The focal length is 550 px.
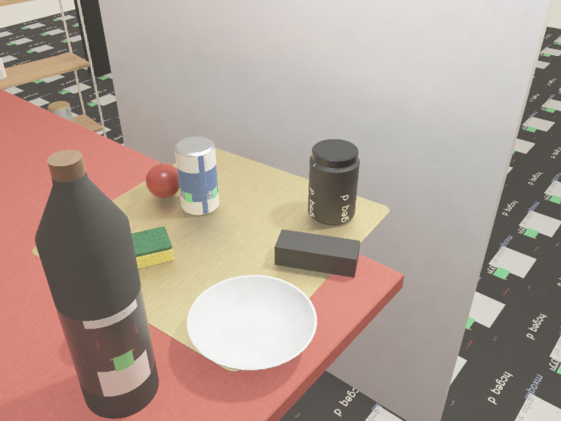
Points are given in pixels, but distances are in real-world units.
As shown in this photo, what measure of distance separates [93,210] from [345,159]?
1.506 feet

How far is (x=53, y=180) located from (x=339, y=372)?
133.0cm

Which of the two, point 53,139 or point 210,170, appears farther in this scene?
point 53,139

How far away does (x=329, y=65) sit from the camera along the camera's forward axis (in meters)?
1.177

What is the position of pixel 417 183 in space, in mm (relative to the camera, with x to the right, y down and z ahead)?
(287, -57, 1171)

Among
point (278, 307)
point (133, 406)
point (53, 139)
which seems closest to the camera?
point (133, 406)

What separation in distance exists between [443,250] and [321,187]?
1.482ft

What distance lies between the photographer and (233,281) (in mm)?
756

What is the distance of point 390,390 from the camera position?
1.535m

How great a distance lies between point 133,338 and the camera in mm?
568

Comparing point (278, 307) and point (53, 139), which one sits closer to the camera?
point (278, 307)

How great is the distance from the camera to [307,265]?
2.692 ft

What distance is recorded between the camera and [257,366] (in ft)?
2.169

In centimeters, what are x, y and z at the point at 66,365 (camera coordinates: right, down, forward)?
(-26.7, 19.3, 67.5)

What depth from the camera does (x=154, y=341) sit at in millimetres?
709

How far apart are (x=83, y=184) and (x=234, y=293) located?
1.070 feet

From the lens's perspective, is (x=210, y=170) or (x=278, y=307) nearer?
(x=278, y=307)

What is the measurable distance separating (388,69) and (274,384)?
688 mm

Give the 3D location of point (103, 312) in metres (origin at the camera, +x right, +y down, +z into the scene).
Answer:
(-0.171, 0.099, 0.525)

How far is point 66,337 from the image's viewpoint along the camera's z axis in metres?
0.558

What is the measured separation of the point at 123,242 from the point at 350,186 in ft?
1.497

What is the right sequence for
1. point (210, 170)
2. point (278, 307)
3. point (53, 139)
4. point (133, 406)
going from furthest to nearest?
point (53, 139) > point (210, 170) > point (278, 307) > point (133, 406)

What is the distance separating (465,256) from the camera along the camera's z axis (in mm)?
1178
